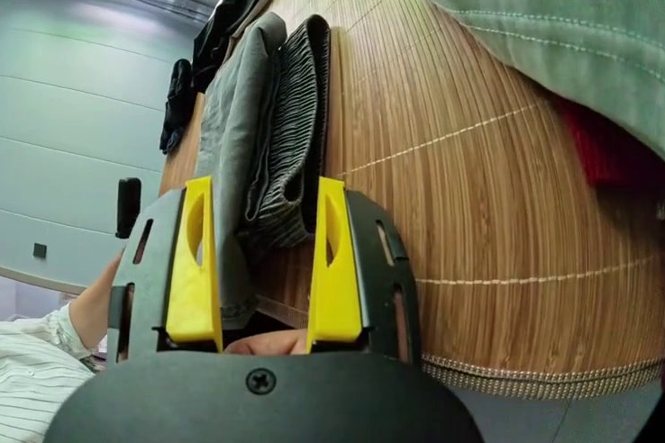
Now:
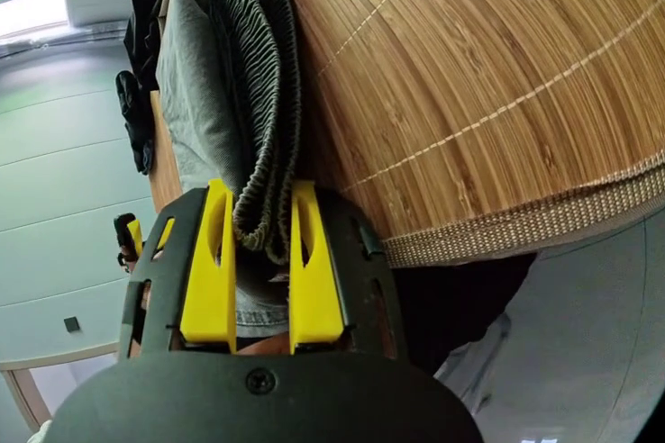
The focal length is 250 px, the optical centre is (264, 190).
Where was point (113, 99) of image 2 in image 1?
[165, 73]
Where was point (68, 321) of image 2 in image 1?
[37, 246]
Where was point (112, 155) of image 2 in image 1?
[142, 121]
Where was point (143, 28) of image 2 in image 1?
[215, 39]
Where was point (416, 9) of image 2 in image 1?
[363, 185]
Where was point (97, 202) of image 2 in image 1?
[112, 156]
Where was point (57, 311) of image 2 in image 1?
[31, 233]
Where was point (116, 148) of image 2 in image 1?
[149, 116]
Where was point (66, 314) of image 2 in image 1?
[38, 240]
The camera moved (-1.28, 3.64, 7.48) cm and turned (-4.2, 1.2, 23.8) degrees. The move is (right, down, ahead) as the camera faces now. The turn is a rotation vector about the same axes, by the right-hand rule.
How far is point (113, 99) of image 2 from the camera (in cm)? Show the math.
Match in image 1: (165, 73)
Lens distortion: too large to triangulate
Depth ~ 201.1 cm
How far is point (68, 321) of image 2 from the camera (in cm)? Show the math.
Match in image 1: (37, 246)
Lens distortion: too large to triangulate
Depth ~ 136.8 cm
